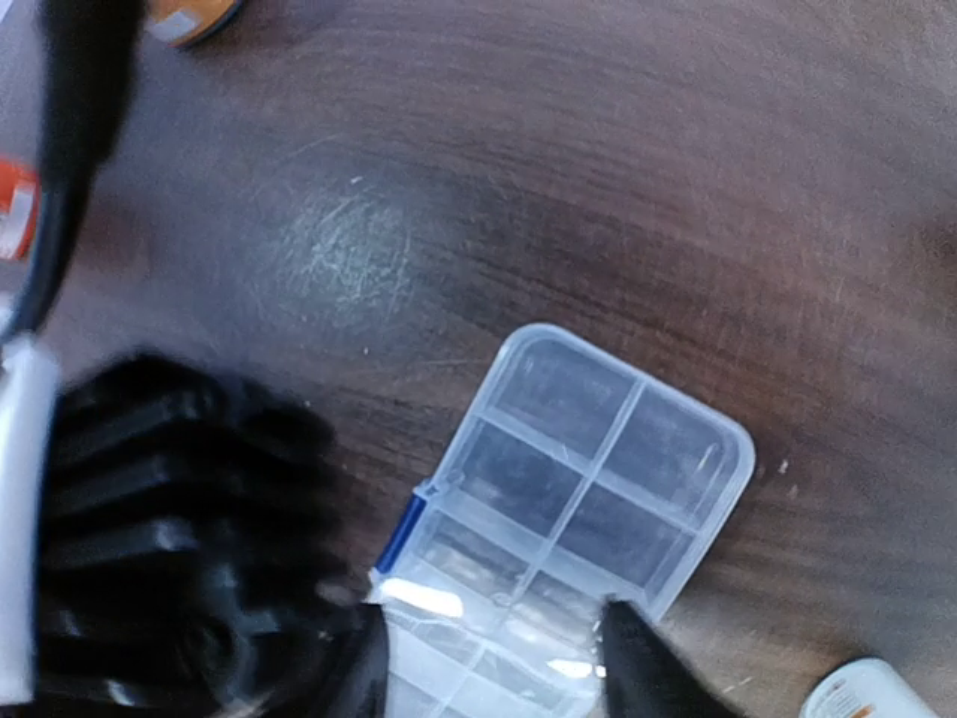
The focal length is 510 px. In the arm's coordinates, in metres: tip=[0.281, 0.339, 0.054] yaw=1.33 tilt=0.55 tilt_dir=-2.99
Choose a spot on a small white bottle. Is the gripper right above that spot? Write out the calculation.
Small white bottle: at (865, 688)
Going straight down, the gripper lands at: (527, 565)
Offset right in the image: about 0.100 m
Offset up in the image: about -0.040 m
Image right, in the arm's axes = (cos(yaw), sin(yaw)) = (cos(1.33), sin(1.33)) = (0.238, 0.971)
Image up, in the arm's axes = (-sin(yaw), cos(yaw)) = (-0.971, 0.238)
Move = offset right * image right + offset up * image up = 0.100 * (0.238, 0.971) + (-0.040) * (-0.971, 0.238) = (0.063, 0.088) m
Goal = tip + move = (0.281, 0.339) + (0.063, 0.088) = (0.344, 0.427) m
Length of the move = sqrt(0.063^2 + 0.088^2) = 0.108 m
Lined up (within 0.02 m)? 0.108 >= 0.02, so no
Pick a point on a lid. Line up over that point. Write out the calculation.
Lid: at (586, 485)
Going straight down, the gripper lands at: (527, 565)
Offset right in the image: about 0.016 m
Offset up in the image: about 0.023 m
Image right, in the arm's axes = (cos(yaw), sin(yaw)) = (cos(1.33), sin(1.33)) = (0.238, 0.971)
Image up, in the arm's axes = (-sin(yaw), cos(yaw)) = (-0.971, 0.238)
Move = offset right * image right + offset up * image up = 0.016 * (0.238, 0.971) + 0.023 * (-0.971, 0.238) = (-0.019, 0.021) m
Goal = tip + move = (0.281, 0.339) + (-0.019, 0.021) = (0.262, 0.360) m
Length of the move = sqrt((-0.019)^2 + 0.021^2) = 0.028 m
Already lined up (within 0.02 m)? 0.028 >= 0.02, so no
